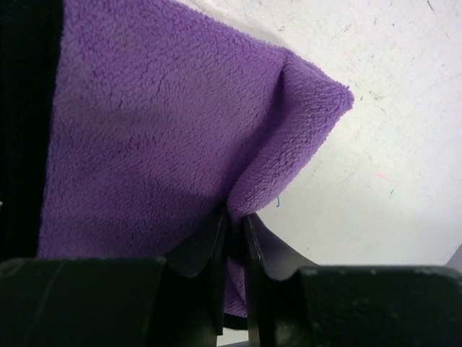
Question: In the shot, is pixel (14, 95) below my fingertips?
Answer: No

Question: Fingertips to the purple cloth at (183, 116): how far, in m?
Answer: Around 0.061 m

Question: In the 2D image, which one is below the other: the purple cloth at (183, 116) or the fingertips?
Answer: The fingertips

